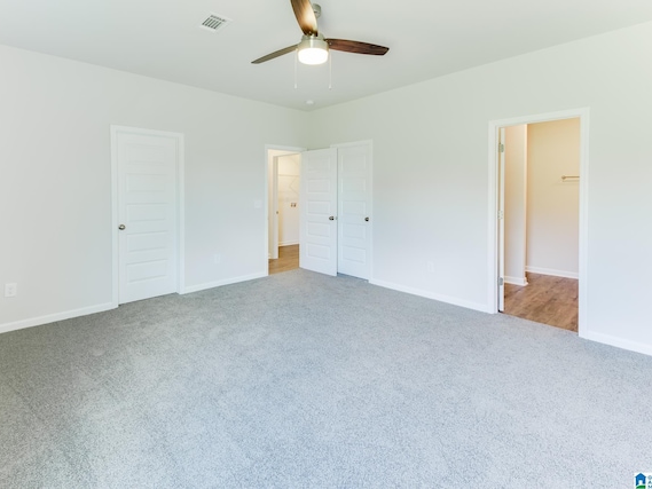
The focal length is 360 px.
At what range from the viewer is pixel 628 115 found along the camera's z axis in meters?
3.09

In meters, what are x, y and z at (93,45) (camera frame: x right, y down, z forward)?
(-2.15, -1.84, 3.21)

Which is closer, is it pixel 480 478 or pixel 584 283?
pixel 480 478

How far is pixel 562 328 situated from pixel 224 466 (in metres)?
3.42

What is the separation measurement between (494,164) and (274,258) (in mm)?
4550

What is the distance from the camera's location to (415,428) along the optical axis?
203cm

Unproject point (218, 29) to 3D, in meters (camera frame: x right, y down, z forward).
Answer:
(-0.90, -1.79, 2.93)

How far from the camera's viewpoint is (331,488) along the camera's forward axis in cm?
160

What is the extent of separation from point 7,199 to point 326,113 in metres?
4.24

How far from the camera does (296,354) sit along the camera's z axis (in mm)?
2941

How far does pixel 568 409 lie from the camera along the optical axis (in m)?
2.25

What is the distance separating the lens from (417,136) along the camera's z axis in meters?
4.56

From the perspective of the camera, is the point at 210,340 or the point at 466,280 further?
the point at 466,280

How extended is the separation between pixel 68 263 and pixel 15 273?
44 cm

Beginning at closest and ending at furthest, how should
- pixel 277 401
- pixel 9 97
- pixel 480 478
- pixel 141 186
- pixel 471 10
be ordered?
1. pixel 480 478
2. pixel 277 401
3. pixel 471 10
4. pixel 9 97
5. pixel 141 186

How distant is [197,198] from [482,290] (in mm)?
3697

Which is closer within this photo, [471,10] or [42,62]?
[471,10]

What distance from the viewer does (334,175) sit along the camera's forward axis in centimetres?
563

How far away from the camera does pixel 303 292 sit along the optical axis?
4.80 metres

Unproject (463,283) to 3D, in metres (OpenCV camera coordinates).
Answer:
(1.60, 0.46, 4.28)

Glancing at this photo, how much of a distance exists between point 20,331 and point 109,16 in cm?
295

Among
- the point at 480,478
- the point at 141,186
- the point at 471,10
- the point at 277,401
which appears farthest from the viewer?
the point at 141,186

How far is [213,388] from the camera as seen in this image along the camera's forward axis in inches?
94.1
